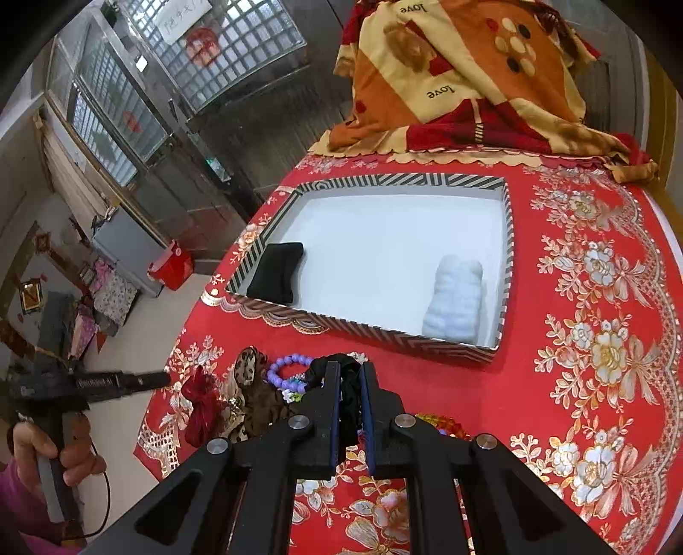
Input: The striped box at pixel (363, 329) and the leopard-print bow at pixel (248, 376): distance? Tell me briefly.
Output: 12.4 cm or so.
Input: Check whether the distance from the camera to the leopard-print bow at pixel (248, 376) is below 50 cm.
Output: yep
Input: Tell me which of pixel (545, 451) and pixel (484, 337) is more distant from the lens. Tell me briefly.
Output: Pixel (484, 337), it's more distant.
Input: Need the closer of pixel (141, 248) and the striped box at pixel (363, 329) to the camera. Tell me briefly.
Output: The striped box at pixel (363, 329), I think.
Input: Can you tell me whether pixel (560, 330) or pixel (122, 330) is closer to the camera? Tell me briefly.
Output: It's pixel (560, 330).
